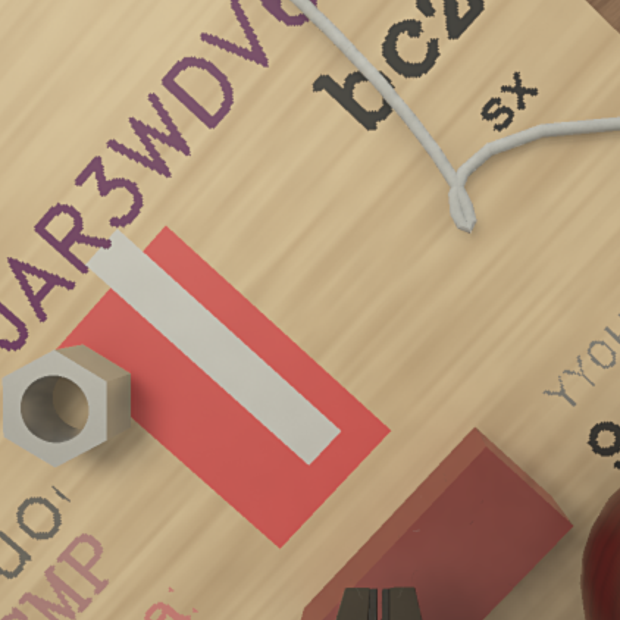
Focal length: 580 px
The gap between the jaw tips and the block at (447, 550) is about 0.028 m.
Looking through the camera, the nut is about 0.151 m away.
To line the gripper up with the nut, it needs to move 0.089 m left.
Of point (475, 110) and point (484, 296), the one with less distance to the fingertips is point (484, 296).
